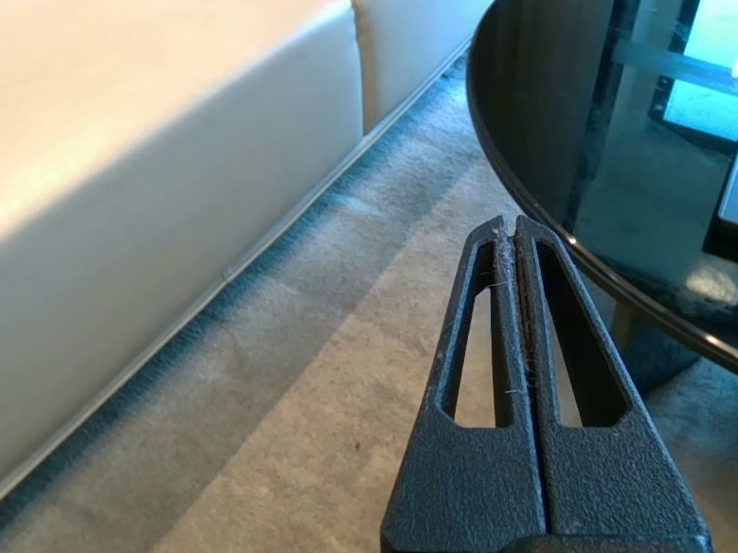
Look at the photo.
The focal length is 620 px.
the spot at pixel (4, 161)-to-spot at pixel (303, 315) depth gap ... 15.5 inches
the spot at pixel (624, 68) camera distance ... 27.2 inches
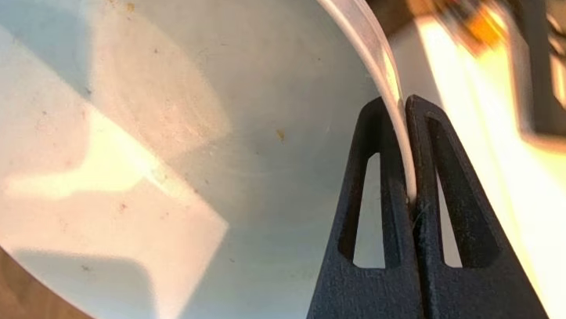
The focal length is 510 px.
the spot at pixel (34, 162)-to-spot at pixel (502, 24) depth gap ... 3.1 inches
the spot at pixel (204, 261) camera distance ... 7.2 inches
